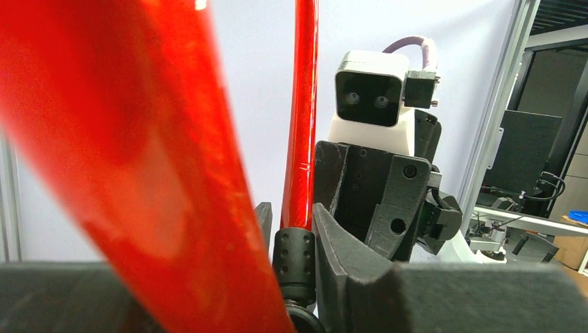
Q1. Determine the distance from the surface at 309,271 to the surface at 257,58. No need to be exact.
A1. About 22 inches, straight-line.

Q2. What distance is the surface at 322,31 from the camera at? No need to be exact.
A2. Close to 24 inches.

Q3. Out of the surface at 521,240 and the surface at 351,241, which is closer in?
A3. Should be the surface at 351,241.

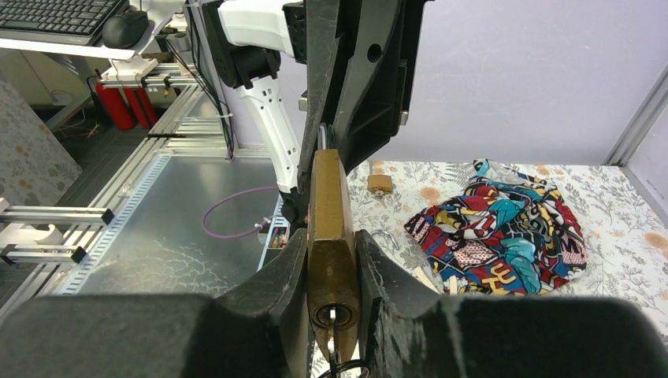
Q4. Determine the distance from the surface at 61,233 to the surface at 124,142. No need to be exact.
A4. About 81 inches, straight-line.

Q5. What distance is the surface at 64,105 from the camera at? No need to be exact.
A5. Close to 104 inches.

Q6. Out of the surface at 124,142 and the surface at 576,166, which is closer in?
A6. Should be the surface at 576,166.

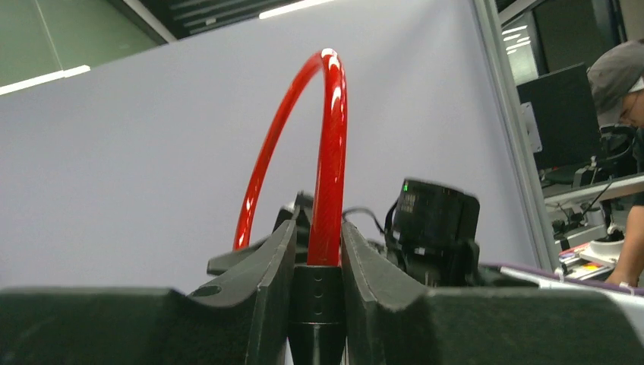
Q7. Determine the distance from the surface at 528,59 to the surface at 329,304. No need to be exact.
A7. About 190 inches, straight-line.

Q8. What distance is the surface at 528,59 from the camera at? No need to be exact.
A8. Close to 155 inches.

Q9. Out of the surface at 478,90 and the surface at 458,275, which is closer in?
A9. Should be the surface at 458,275.

